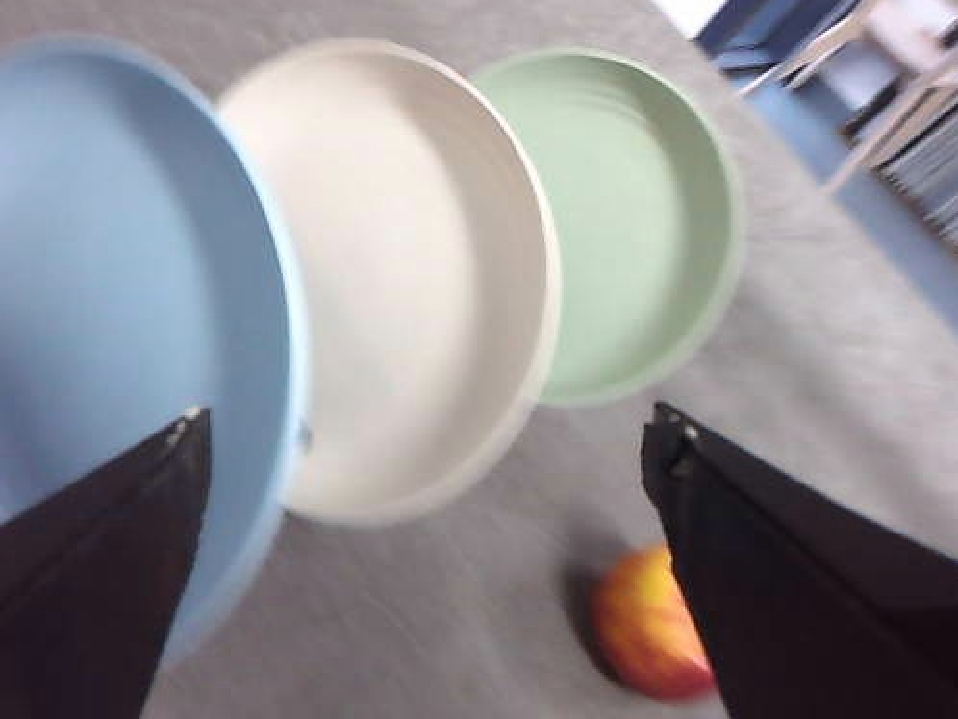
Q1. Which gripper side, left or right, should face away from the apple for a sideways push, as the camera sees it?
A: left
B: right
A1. A

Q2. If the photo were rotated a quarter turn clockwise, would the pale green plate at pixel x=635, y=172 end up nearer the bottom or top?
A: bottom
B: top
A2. A

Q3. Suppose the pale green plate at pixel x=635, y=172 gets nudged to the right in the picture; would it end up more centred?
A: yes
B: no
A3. B

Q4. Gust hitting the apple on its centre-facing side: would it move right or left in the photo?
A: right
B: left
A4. A

